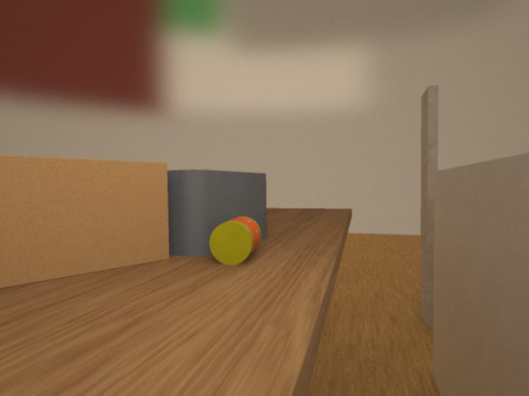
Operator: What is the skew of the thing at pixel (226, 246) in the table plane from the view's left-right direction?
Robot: 82 deg
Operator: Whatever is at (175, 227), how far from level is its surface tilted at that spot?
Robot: 90 deg
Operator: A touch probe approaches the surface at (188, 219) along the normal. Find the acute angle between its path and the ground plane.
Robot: 0 deg
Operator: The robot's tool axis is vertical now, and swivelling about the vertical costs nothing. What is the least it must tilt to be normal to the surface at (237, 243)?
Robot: 90 deg
